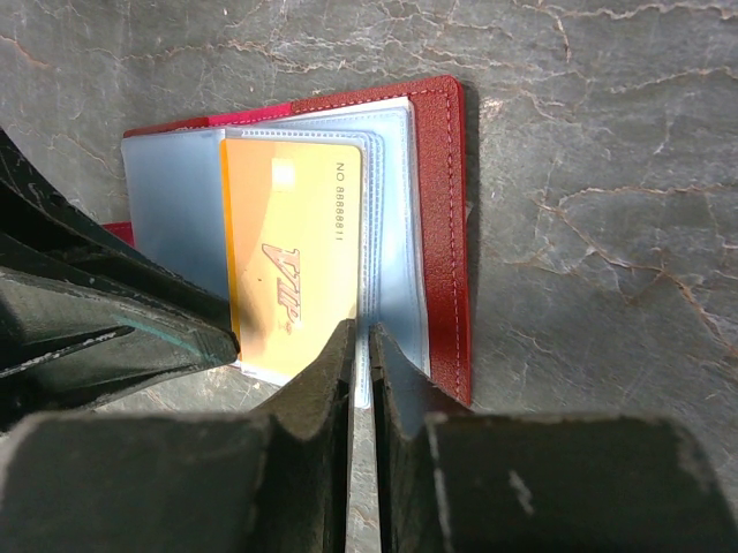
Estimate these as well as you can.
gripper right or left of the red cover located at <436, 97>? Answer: left
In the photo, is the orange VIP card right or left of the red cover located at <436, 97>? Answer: left
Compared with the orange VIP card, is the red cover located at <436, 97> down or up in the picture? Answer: up
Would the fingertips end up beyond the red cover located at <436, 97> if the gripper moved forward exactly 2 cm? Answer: No
